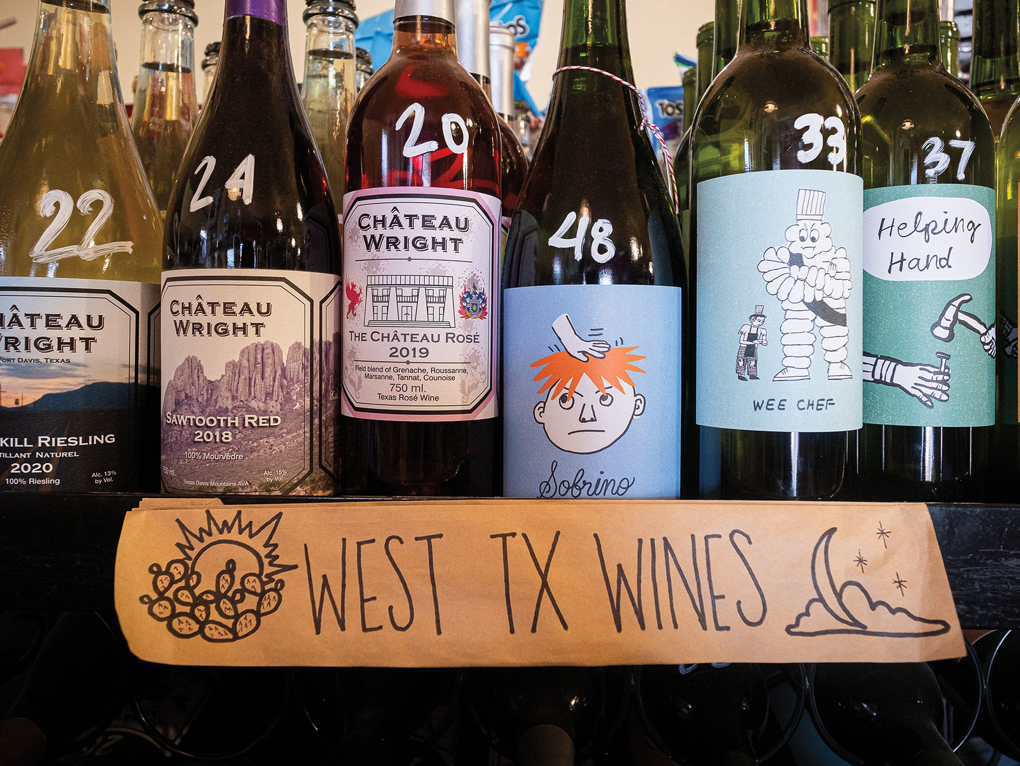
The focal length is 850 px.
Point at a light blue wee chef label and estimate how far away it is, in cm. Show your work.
Position in the image: (779, 301)
Edge pixels: (779, 428), (781, 171)
Size in the image = √((781 − 779)² + (428 − 171)²) = 257 px
Real size ≈ 12.3 cm
Depth = focal length × real size / size in the image = 850 × 12.3 / 257 = 40.7 cm
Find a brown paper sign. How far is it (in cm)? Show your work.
Position in the image: (528, 581)
Edge pixels: (116, 581), (948, 588)
Size in the image = √((948 − 116)² + (588 − 581)²) = 832 px
Real size ≈ 36.9 cm
Depth = focal length × real size / size in the image = 850 × 36.9 / 832 = 37.7 cm
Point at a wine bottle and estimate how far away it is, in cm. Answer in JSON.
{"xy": [777, 234], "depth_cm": 40.4}
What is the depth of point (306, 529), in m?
0.384
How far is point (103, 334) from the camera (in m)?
0.431
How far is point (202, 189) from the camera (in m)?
0.462
